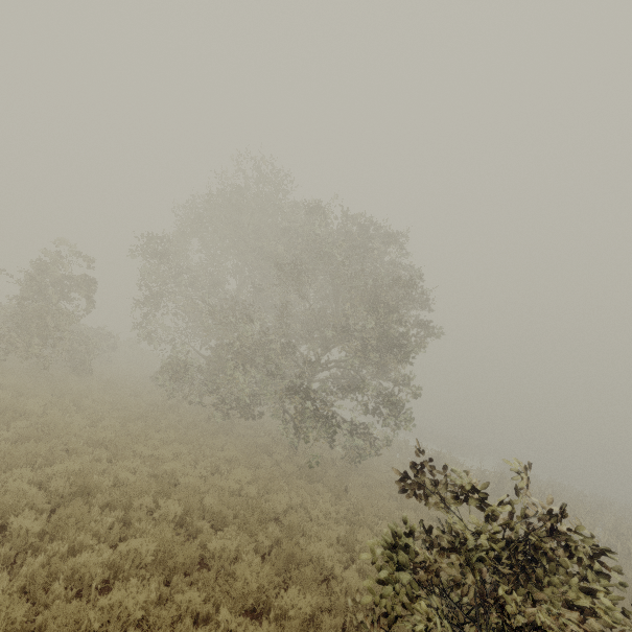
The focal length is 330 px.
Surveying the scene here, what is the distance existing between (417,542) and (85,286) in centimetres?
1776

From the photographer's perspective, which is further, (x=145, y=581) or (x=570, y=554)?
(x=145, y=581)

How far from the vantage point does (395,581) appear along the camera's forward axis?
14.6 ft

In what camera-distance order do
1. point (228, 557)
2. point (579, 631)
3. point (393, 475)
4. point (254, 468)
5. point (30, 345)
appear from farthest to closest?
point (393, 475) > point (30, 345) > point (254, 468) > point (228, 557) > point (579, 631)

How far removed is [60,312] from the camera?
50.4 ft

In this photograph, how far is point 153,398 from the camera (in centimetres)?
1855

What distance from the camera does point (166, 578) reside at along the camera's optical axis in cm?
579

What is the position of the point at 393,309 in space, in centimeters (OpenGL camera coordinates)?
(316, 26, -1372)

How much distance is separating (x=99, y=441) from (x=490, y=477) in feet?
78.3

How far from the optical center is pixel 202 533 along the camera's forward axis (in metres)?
7.46

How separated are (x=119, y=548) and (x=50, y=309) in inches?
582

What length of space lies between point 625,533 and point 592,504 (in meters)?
12.6

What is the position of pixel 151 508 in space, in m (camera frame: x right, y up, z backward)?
(-3.72, -4.35, -7.45)

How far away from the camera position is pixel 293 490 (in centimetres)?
1141

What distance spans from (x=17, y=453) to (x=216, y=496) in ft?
15.2

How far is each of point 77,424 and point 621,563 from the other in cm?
2344

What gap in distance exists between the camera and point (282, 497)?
9906 millimetres

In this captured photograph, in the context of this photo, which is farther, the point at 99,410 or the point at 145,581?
the point at 99,410

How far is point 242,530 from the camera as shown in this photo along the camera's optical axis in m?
7.86

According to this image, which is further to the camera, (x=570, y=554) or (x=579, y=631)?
(x=570, y=554)

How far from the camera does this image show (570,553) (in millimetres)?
4060

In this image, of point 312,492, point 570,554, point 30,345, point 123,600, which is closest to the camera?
point 570,554

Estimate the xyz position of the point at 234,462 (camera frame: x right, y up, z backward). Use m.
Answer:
(-3.10, -5.55, -12.56)
